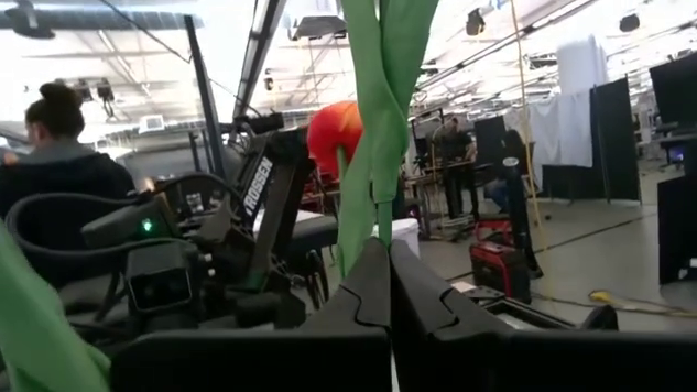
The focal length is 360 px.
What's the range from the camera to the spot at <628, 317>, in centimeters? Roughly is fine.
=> Estimated at 218 centimeters.
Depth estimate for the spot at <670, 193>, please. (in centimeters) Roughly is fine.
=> Roughly 249 centimeters from the viewpoint.
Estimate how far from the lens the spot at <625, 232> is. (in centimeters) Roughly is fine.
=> Its depth is about 375 centimeters.
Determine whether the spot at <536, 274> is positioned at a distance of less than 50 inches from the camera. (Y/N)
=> N
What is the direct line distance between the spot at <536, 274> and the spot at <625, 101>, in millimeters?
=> Roughly 3049 millimeters in a straight line.
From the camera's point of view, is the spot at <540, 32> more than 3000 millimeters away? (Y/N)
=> Y
